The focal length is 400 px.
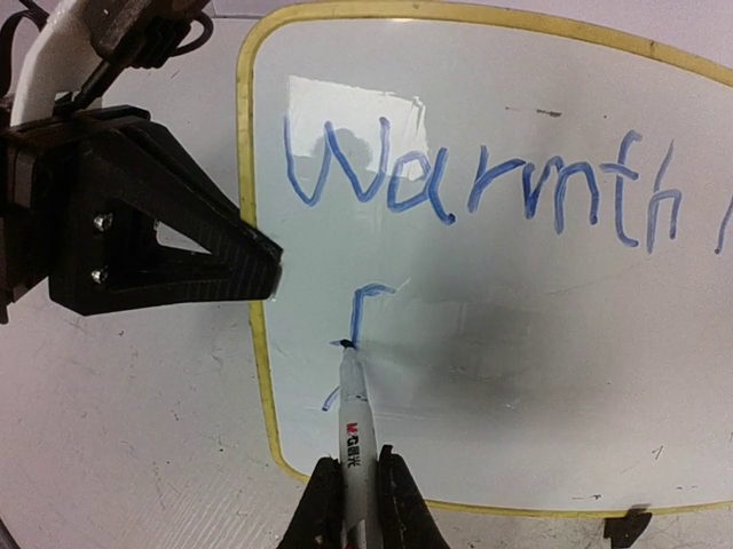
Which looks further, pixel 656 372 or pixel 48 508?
pixel 48 508

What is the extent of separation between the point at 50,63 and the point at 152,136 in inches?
1.93

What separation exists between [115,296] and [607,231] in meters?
0.168

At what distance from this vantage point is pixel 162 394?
0.810 feet

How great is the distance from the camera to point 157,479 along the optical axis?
21.4 cm

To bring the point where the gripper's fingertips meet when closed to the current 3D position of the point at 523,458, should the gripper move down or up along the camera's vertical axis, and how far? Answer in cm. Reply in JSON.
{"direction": "down", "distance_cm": 3.0}

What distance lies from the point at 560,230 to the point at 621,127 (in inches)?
1.48

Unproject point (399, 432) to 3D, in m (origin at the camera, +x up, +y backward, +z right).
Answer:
(-0.068, -0.161, 0.018)

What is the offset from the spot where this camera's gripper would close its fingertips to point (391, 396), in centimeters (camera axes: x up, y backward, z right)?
(0.3, -5.9, 1.1)

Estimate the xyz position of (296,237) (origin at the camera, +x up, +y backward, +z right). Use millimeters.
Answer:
(13, -131, -21)

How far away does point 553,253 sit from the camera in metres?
0.114

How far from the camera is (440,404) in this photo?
0.150 m

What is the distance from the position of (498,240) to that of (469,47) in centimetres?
5.9

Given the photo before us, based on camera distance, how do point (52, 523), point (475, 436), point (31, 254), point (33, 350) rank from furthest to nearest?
point (33, 350)
point (52, 523)
point (475, 436)
point (31, 254)

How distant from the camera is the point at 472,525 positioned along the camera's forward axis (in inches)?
7.43

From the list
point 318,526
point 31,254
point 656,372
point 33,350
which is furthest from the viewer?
point 33,350

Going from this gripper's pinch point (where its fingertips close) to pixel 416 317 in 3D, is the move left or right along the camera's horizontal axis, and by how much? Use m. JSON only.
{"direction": "right", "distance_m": 0.018}

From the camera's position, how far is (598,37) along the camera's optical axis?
8.3 cm

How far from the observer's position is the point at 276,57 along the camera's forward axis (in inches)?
4.14

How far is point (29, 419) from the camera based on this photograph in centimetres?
23.7

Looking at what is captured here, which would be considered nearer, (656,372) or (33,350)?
(656,372)

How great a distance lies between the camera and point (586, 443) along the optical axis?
14.4 cm

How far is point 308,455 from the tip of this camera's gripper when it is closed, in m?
0.099

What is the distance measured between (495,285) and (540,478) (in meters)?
0.108

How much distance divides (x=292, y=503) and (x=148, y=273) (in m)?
0.158

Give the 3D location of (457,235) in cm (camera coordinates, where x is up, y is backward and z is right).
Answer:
(1.3, -11.9, 3.1)

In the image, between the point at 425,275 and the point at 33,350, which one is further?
the point at 33,350
